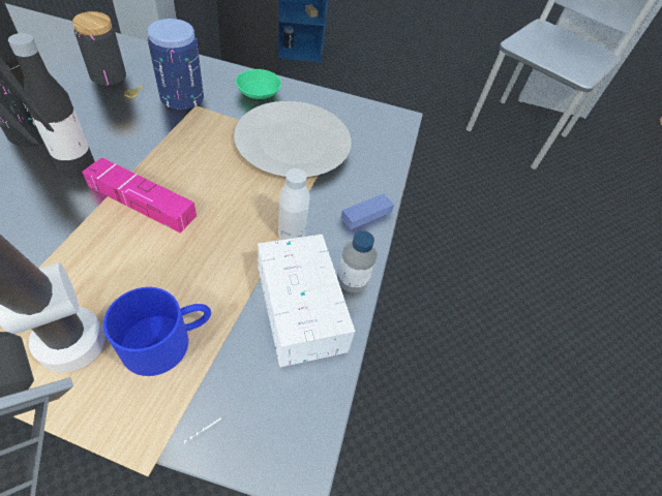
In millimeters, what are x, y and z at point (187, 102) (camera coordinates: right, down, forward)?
(-287, -291, 901)

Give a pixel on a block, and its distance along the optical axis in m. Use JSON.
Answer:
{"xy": [366, 211], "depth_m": 0.780}

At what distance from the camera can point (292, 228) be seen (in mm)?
707

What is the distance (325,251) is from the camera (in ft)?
2.152

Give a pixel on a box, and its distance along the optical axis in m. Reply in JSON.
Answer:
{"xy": [303, 300], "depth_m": 0.602}

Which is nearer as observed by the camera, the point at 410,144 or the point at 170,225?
the point at 170,225

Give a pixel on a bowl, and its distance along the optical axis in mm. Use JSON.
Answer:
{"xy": [258, 84], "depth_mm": 997}

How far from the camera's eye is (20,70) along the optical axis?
0.717m

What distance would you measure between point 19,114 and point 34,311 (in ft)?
1.514

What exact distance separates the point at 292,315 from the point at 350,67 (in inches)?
90.29

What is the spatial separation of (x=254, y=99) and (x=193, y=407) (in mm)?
657

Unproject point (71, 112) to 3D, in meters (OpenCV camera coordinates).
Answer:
(-0.405, -0.213, 0.702)

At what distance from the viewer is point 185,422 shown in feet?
1.827

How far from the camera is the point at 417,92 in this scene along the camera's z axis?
2.505m

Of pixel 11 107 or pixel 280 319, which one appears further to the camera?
pixel 11 107

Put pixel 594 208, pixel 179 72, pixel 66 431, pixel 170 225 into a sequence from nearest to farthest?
pixel 66 431 → pixel 170 225 → pixel 179 72 → pixel 594 208

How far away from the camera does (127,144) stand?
33.10 inches

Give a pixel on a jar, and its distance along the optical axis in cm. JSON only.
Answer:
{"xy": [176, 63], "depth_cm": 83.0}

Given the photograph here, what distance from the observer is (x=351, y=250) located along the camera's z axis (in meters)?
0.643

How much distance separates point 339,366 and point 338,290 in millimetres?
106

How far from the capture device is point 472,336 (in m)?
1.605
